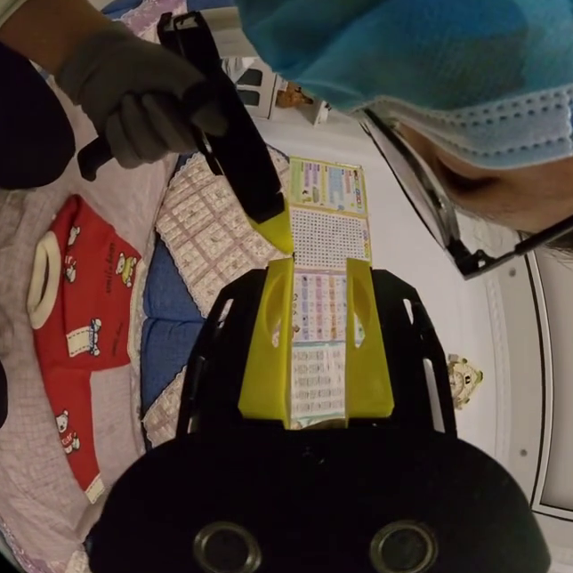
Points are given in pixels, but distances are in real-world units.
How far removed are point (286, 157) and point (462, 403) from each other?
7.885 ft

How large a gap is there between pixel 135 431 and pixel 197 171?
1230mm

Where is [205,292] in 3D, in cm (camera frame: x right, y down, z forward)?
(-38.1, 3.0, 114.7)

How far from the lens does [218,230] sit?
3.959 ft

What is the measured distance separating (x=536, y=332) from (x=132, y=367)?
293.5 centimetres

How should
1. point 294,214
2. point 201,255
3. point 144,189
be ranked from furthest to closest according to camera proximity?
point 294,214
point 201,255
point 144,189

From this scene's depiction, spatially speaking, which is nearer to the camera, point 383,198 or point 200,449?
point 200,449

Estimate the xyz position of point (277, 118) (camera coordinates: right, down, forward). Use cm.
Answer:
(-13.1, -142.4, 185.0)

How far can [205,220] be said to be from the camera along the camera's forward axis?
1.18m

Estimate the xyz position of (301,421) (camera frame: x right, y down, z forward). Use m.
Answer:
(0.069, 0.896, 1.539)

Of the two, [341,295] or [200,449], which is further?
[341,295]

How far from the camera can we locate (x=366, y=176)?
209.9cm

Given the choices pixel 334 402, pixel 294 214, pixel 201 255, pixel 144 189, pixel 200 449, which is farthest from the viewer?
pixel 294 214

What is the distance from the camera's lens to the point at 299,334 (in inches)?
66.51

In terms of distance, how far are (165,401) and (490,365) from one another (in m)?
2.55

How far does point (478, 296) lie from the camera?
194.1 centimetres

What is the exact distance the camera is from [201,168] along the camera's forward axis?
3.889 ft

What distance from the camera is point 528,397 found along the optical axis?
1.51 meters

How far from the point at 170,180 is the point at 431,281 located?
2.09m

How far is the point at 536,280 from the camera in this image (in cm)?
150.2

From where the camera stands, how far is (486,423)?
1.62 m

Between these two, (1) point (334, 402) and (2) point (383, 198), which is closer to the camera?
(1) point (334, 402)

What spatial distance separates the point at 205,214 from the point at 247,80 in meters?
1.19
